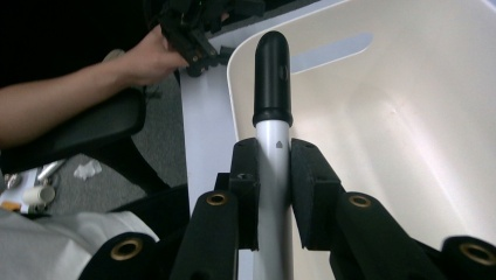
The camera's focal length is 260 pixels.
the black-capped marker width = 15mm
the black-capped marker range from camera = 102mm
